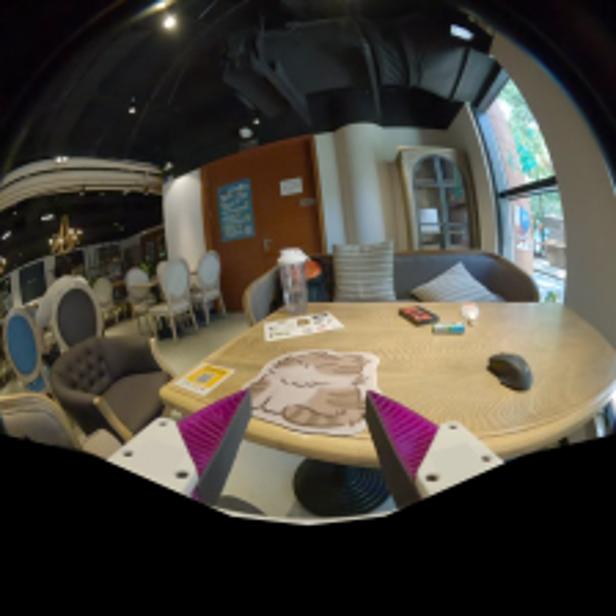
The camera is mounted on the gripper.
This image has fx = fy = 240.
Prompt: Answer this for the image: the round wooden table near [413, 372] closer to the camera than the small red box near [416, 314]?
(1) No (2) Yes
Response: (2) Yes

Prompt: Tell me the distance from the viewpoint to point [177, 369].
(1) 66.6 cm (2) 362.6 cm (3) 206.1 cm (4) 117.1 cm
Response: (3) 206.1 cm

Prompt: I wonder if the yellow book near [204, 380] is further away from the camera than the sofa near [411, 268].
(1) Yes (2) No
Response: (2) No

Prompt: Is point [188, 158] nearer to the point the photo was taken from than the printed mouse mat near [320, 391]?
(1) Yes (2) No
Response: (2) No

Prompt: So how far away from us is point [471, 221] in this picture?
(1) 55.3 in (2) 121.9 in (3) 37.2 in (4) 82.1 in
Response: (4) 82.1 in

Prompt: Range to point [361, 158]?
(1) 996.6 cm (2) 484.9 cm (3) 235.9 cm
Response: (3) 235.9 cm

